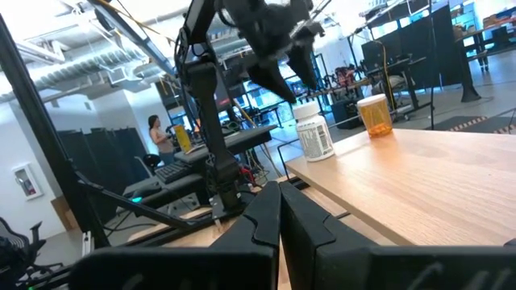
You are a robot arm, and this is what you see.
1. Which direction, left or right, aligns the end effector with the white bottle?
right
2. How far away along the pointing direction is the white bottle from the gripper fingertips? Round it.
31 cm
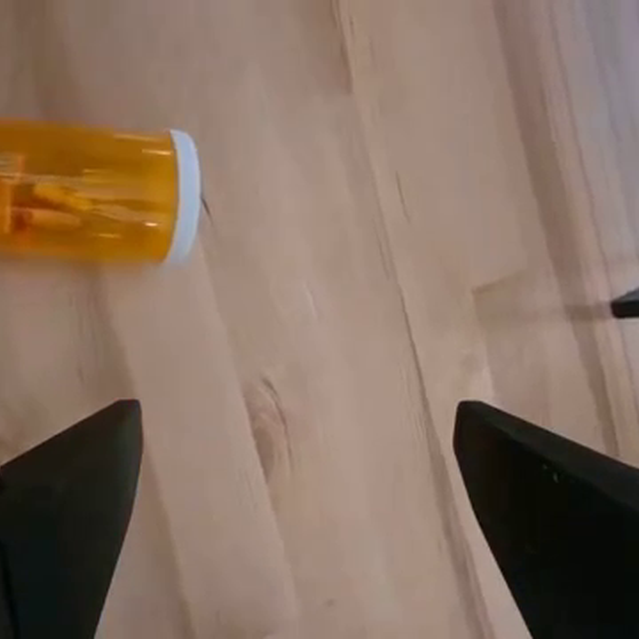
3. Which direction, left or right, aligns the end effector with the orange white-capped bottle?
left
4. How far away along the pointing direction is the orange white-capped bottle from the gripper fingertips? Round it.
8 cm
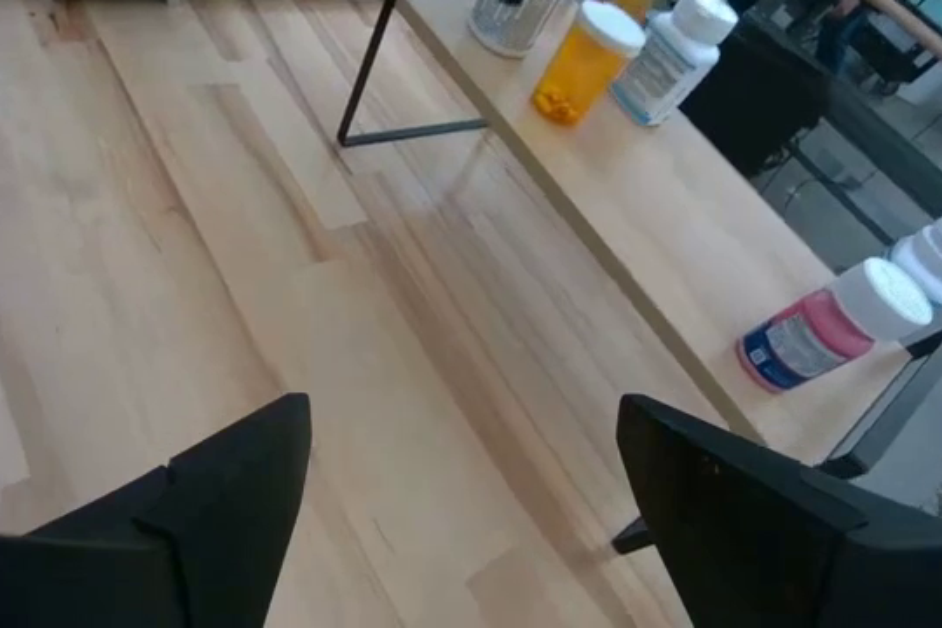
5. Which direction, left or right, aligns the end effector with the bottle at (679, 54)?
right
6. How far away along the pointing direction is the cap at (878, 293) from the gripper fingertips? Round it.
15 cm
